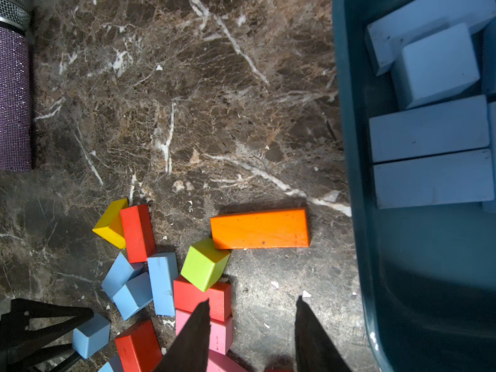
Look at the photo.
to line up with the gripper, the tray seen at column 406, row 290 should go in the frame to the left.
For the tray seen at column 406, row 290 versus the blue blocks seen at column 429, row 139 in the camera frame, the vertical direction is down.
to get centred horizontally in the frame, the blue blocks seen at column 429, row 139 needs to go left.
